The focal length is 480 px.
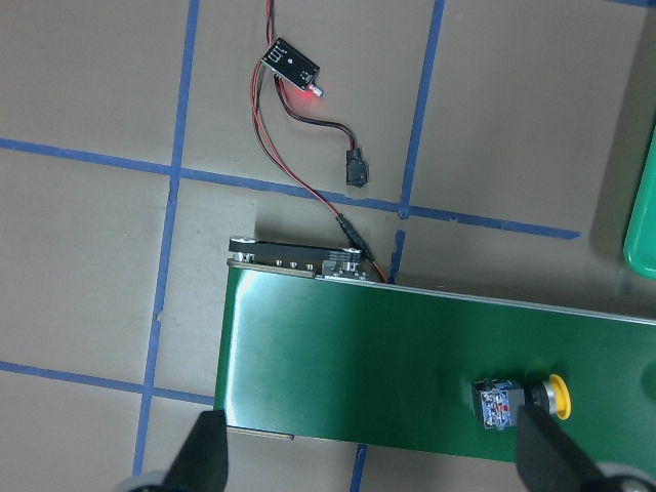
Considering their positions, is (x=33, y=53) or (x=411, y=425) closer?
(x=411, y=425)

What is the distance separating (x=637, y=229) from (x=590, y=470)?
44.2cm

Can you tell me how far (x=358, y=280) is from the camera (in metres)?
0.432

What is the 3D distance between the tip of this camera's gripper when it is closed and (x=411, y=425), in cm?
30.6

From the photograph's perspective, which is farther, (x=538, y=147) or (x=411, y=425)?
(x=538, y=147)

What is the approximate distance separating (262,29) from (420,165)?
211 mm

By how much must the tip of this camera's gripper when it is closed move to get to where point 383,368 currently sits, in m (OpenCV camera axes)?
(0.036, 0.053, 0.275)

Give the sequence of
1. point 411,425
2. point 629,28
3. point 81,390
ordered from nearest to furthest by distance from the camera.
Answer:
1. point 411,425
2. point 629,28
3. point 81,390

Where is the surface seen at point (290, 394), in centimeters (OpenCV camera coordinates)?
(-3.7, 13.5, 43.9)

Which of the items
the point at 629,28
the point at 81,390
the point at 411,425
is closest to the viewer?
the point at 411,425

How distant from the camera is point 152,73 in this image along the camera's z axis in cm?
48.5

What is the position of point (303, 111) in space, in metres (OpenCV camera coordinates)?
(-0.028, -0.140, 0.487)

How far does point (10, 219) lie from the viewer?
1.649 feet

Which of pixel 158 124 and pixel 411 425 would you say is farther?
pixel 158 124

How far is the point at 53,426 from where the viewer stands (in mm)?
526

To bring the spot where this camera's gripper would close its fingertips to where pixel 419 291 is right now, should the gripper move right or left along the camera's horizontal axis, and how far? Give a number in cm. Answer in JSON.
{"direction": "right", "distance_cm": 6.9}

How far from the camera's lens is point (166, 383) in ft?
1.702

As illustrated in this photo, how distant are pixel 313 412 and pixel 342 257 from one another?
0.481ft

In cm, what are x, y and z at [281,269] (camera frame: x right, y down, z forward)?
(-4.5, 1.9, 42.8)

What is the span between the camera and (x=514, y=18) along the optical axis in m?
0.475

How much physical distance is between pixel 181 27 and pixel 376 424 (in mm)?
434

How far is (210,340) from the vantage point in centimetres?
51.3

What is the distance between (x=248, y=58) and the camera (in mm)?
482

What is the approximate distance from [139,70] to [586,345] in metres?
0.509

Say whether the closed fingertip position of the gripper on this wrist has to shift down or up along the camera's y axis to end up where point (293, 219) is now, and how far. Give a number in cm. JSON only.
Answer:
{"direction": "up", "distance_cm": 8.7}

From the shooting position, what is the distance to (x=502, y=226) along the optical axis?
1.629 feet

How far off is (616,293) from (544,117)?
0.201 meters
